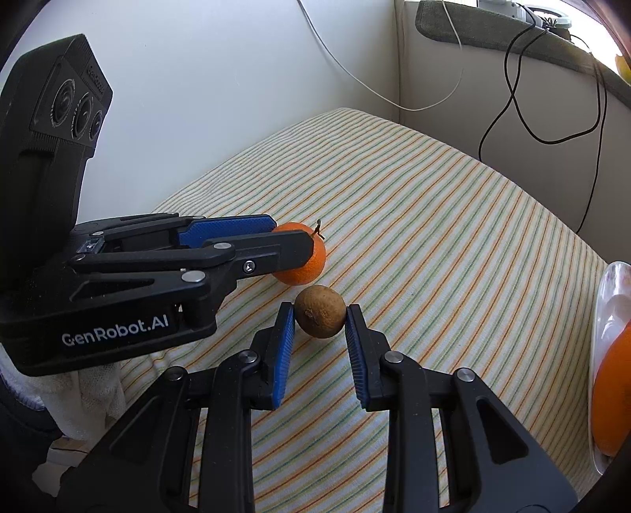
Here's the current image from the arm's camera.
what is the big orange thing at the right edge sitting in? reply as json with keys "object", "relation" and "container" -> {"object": "big orange thing", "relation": "in", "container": "white dish"}
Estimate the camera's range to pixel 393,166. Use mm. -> 206
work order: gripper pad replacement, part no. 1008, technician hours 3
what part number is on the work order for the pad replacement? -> the part number is 1008.
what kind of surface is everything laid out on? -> a striped cloth
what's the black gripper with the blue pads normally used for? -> it's used for grasping and moving objects.
